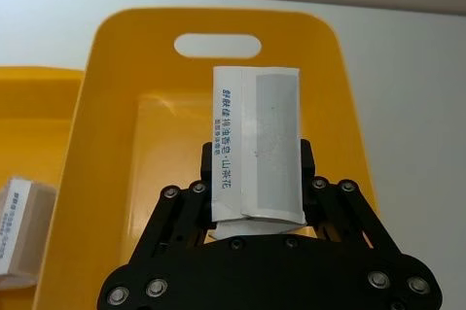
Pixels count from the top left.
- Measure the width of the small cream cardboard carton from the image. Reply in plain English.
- 3.5 centimetres or so.
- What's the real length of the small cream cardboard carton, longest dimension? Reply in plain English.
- Maybe 6.1 centimetres.
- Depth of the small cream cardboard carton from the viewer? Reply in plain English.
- Approximately 15.2 centimetres.
